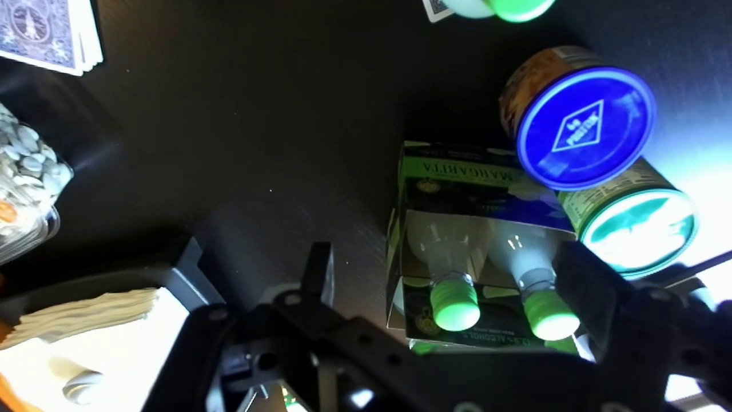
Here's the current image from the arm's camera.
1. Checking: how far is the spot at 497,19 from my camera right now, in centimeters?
32.1cm
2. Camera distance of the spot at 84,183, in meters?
0.391m
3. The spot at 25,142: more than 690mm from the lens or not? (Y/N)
N
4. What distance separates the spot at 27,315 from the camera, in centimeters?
42.5cm
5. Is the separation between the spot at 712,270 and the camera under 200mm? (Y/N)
N
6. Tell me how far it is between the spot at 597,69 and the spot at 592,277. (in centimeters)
17.9cm
